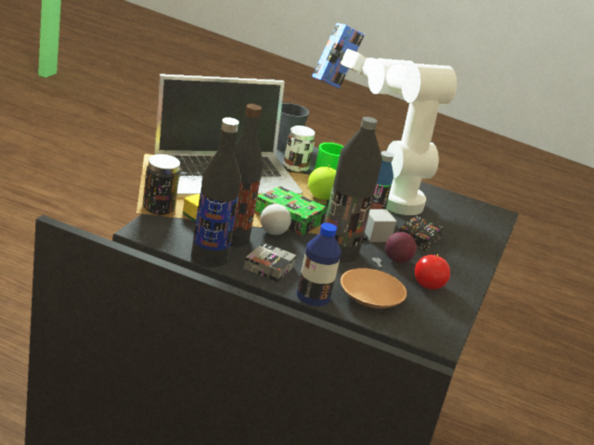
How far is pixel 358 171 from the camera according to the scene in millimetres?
1793

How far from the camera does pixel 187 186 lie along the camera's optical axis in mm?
2046

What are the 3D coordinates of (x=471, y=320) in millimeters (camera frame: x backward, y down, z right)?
(-1779, 196, 350)

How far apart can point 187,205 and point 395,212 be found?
1.714 ft

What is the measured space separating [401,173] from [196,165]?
49.5 centimetres

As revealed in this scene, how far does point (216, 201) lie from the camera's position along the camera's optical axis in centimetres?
170.9

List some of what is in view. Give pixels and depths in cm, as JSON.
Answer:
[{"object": "ball", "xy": [275, 219], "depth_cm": 190.1}, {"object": "box", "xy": [330, 61], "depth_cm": 247.9}]

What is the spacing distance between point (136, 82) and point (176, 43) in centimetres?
74.8

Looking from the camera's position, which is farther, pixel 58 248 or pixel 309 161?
pixel 309 161

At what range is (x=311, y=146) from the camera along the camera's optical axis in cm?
222.9

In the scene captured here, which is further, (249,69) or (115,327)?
(249,69)

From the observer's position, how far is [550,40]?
4.398m

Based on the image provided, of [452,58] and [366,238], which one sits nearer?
[366,238]

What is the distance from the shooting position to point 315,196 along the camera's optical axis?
212.4 centimetres

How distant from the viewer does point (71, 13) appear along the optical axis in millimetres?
5206

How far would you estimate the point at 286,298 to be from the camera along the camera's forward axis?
1.728 m

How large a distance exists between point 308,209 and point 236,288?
1.809 feet

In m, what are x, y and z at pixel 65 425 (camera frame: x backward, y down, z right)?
(-1.720, 0.393, -0.448)
